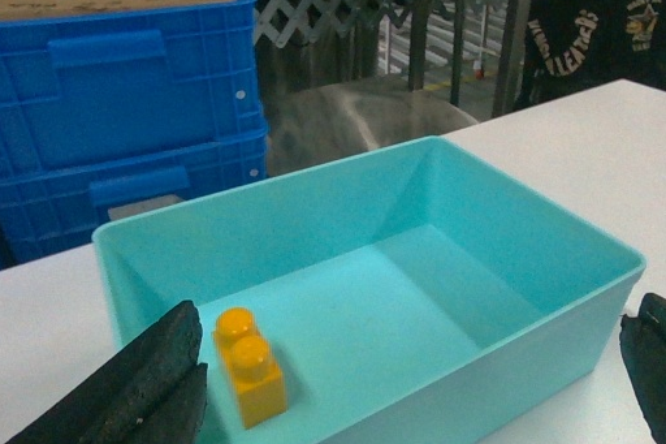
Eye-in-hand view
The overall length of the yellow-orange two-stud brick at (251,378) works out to 7.7 centimeters.
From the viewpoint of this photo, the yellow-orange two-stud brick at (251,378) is 33.5 centimeters away.
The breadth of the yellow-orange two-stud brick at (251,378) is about 3.2 centimeters.
